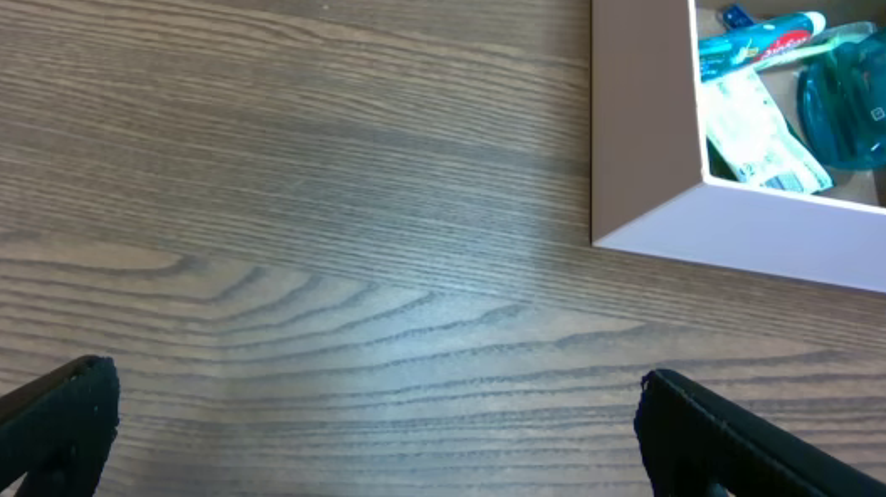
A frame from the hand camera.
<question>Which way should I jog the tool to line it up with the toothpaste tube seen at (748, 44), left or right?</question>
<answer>right</answer>
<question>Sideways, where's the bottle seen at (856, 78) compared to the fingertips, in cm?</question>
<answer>right: 28.1 cm</answer>
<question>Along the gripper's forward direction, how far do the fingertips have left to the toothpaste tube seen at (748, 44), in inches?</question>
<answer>9.5 in</answer>
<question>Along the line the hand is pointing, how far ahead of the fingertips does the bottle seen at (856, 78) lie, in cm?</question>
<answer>24.4 cm</answer>
